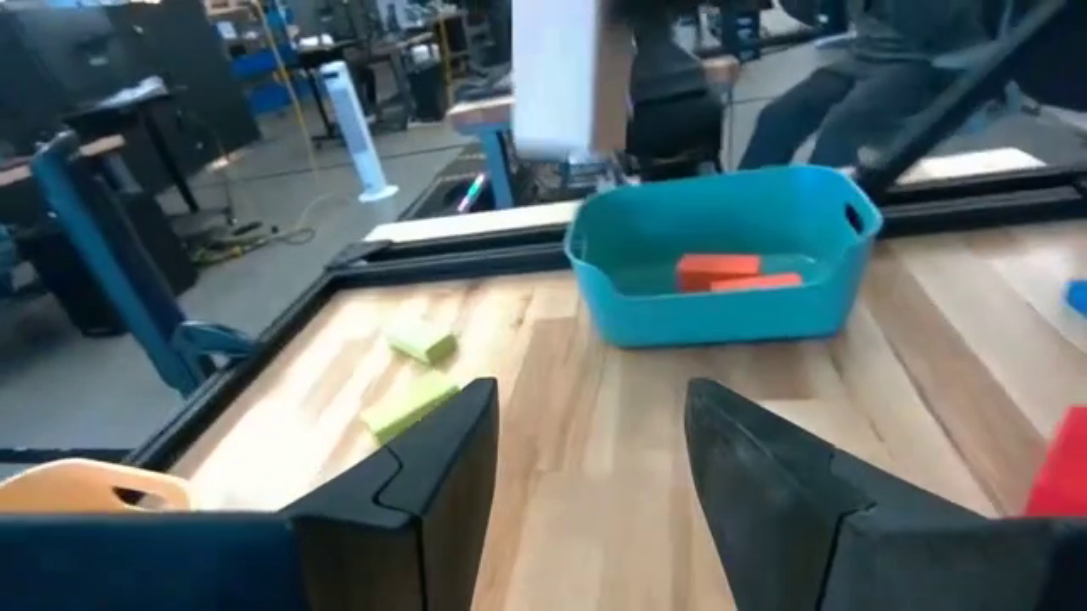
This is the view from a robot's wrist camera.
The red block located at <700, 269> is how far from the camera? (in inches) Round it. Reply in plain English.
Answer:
The red block located at <700, 269> has a depth from the camera of 17 in.
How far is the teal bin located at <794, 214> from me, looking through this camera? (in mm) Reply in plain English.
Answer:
The distance between the lens and the teal bin located at <794, 214> is 446 mm.
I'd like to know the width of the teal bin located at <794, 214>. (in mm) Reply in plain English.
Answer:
The width across the teal bin located at <794, 214> works out to 182 mm.
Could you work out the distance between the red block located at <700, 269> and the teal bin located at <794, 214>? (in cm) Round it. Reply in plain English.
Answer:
The 3D distance between the red block located at <700, 269> and the teal bin located at <794, 214> comes to 9 cm.
